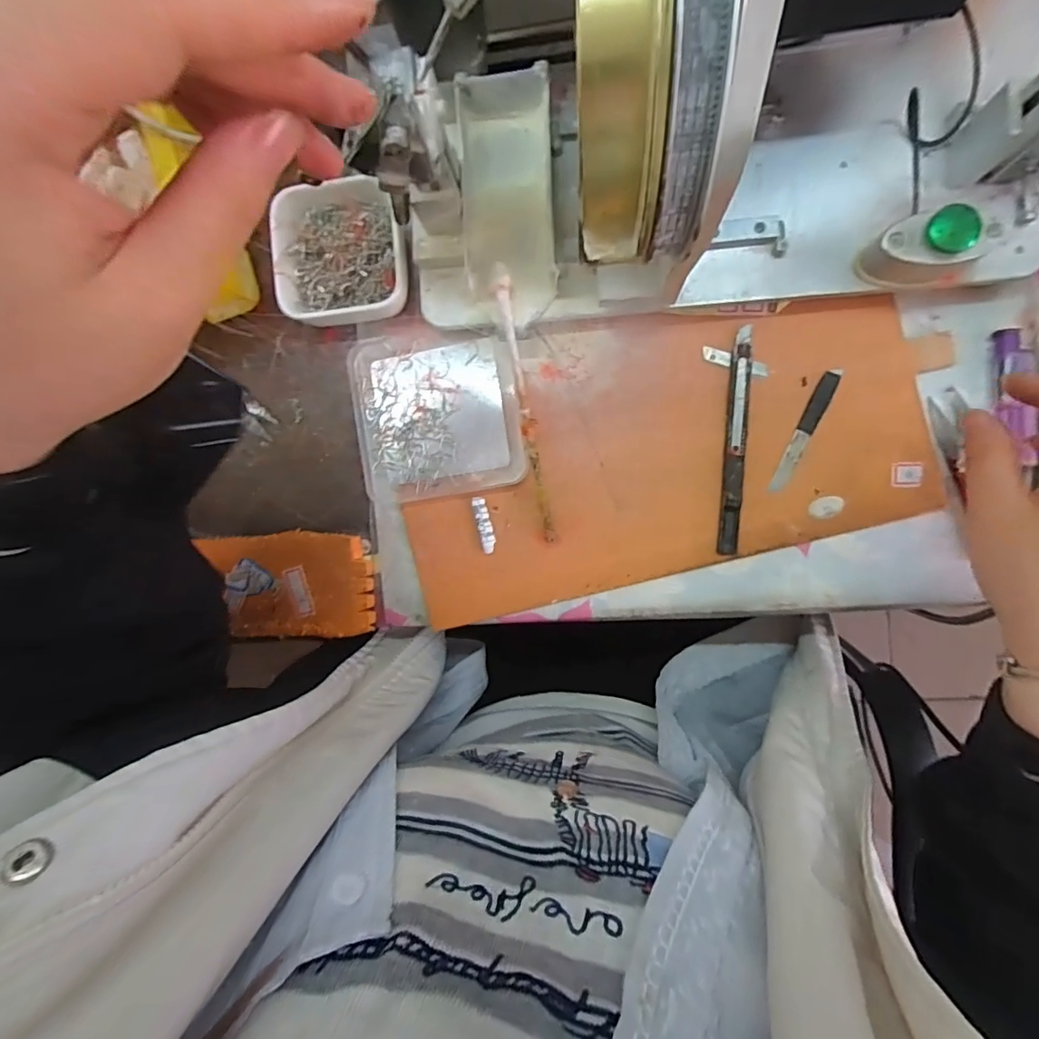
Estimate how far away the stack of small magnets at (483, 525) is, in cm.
33.2
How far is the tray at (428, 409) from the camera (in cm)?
33.2
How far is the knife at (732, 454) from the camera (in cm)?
31.1
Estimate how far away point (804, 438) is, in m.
0.31
